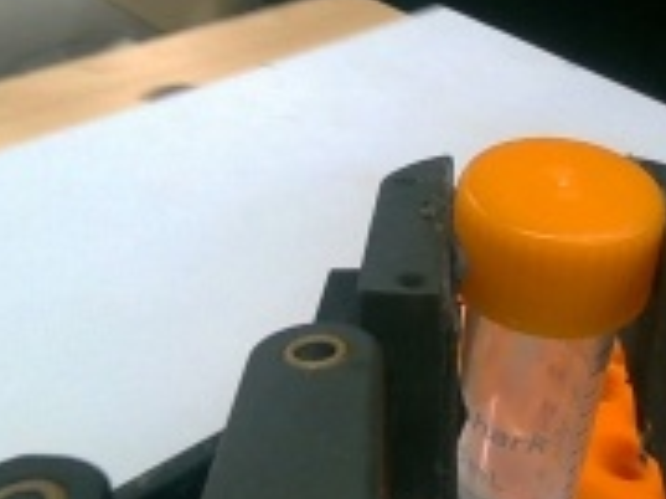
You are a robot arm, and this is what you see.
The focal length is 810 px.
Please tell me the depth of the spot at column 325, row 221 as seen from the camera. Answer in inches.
15.9 in
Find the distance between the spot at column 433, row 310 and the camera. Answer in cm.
7.8 cm
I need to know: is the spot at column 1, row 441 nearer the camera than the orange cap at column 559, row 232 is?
No
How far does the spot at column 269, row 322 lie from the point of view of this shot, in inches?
13.5 in
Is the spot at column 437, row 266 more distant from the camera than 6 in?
No
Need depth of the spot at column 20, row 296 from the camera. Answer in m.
0.344 m
